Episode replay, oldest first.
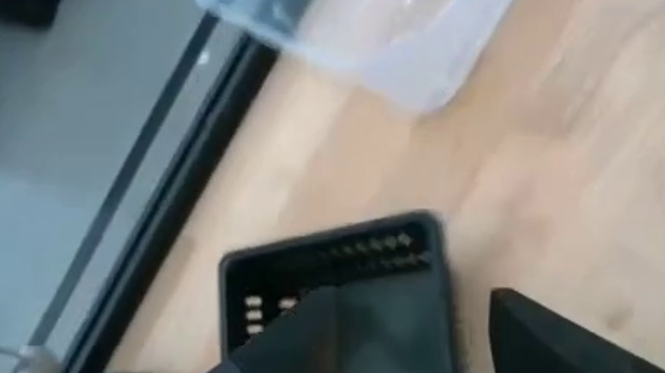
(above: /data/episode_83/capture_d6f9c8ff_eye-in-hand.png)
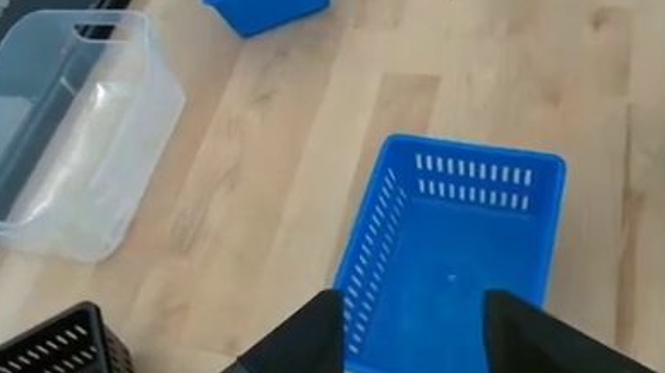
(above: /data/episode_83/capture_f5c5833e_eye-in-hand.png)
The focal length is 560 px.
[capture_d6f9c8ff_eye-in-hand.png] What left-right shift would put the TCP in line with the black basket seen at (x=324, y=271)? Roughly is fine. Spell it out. left: thirty-one millimetres
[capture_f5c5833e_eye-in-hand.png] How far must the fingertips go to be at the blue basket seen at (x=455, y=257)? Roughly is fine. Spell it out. two hundred sixty-two millimetres
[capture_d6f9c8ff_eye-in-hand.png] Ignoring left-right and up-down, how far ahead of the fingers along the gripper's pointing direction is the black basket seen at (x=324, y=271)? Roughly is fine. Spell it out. one hundred fifty-nine millimetres
